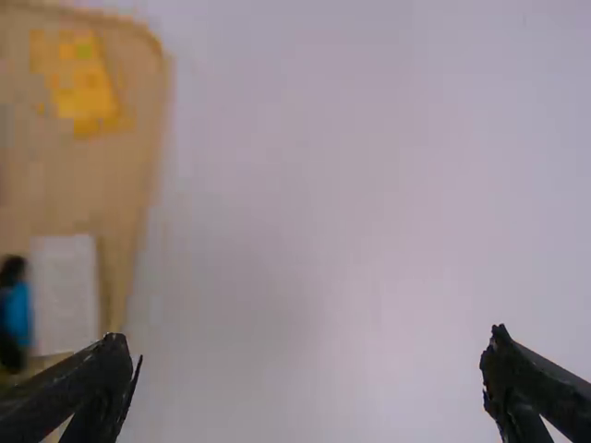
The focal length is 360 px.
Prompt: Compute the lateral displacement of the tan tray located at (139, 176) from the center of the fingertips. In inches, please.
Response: Left 4.1 inches.

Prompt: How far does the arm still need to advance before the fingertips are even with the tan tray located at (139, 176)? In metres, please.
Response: 0.149 metres.

